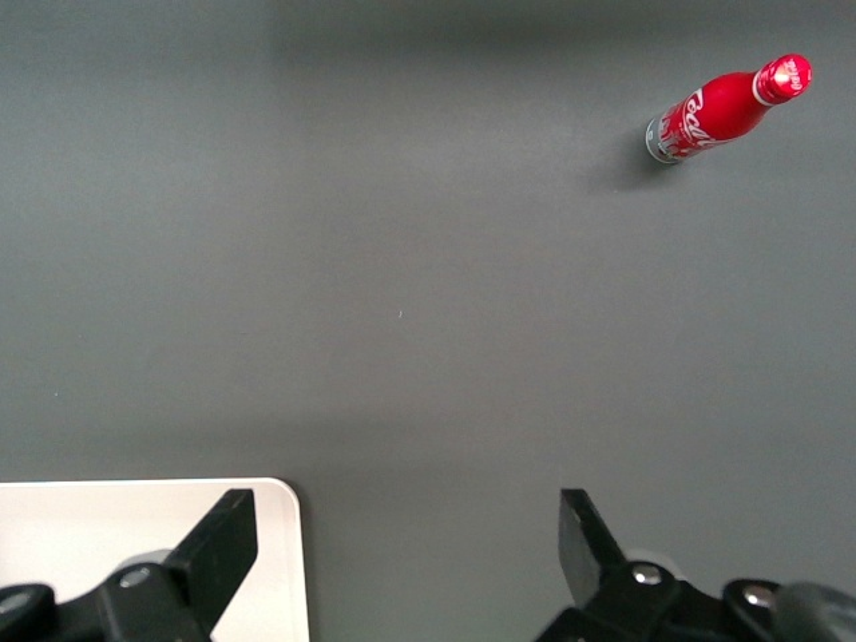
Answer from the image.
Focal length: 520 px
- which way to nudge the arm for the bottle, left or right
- right
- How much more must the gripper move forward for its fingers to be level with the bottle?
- 0.252 m
